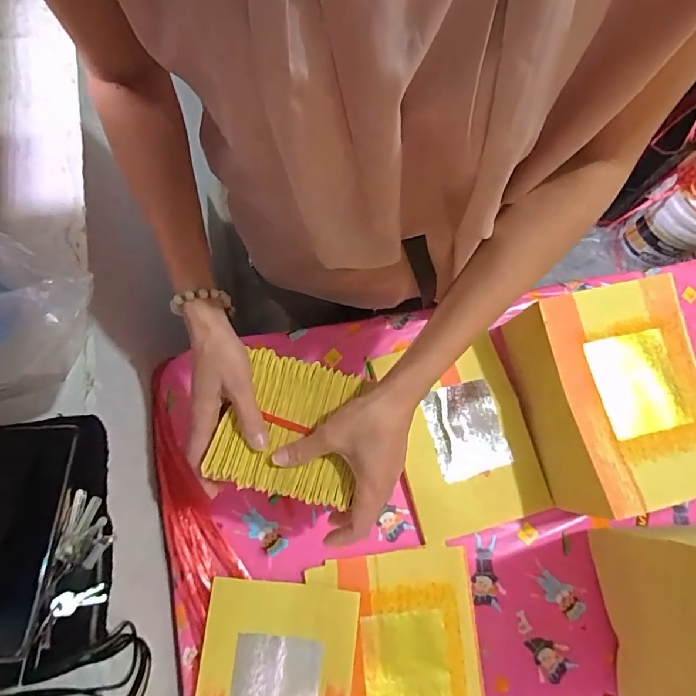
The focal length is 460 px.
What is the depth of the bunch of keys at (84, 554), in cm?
37.9
